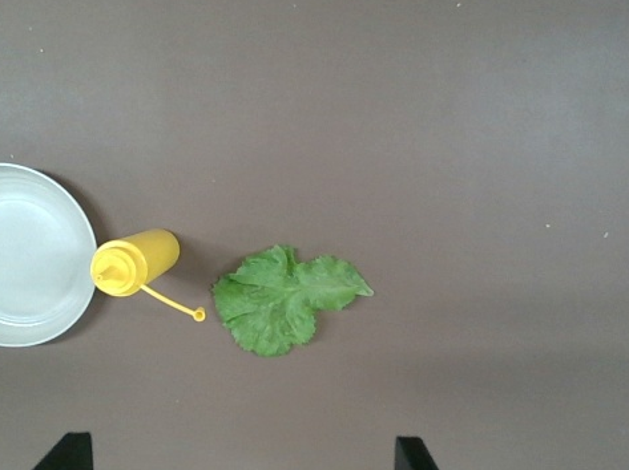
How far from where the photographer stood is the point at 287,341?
0.56 meters

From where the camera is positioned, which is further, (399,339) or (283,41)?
(399,339)

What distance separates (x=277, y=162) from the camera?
54.8 cm

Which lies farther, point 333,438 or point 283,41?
point 333,438

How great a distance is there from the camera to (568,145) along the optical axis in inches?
21.96

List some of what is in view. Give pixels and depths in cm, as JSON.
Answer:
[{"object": "ruffled green lettuce leaf", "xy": [282, 296], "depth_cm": 55.1}]

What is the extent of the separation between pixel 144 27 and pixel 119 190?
171 millimetres

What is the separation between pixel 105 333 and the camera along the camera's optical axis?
1.842 ft

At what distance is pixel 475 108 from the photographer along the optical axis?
55.0 cm

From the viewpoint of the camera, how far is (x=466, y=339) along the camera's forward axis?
576 mm

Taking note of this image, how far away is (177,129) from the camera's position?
0.54 meters

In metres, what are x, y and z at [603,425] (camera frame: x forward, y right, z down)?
(0.593, 0.329, 0.218)

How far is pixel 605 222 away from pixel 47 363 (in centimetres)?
63.7

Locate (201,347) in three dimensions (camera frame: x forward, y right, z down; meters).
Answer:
(0.567, -0.127, 0.126)

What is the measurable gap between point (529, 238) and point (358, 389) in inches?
9.84

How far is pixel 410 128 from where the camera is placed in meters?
0.55

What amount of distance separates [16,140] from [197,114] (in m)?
0.20
